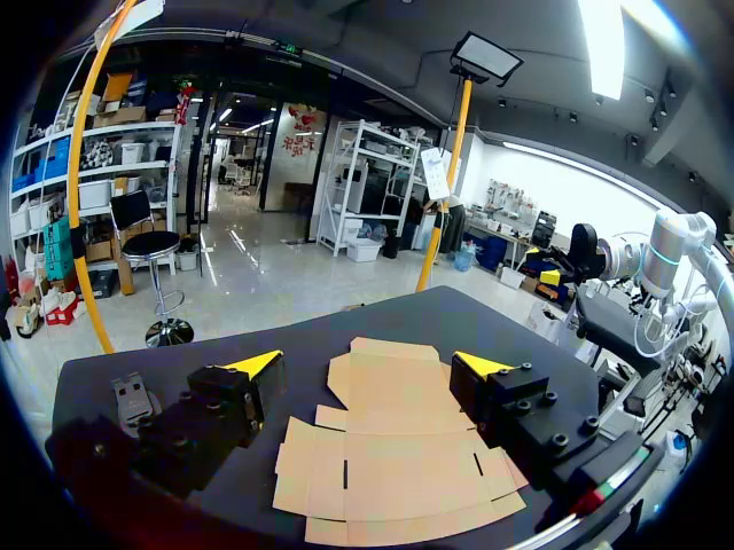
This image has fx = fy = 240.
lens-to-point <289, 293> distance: 7 ft
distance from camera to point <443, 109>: 12 ft
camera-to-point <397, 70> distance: 9 ft
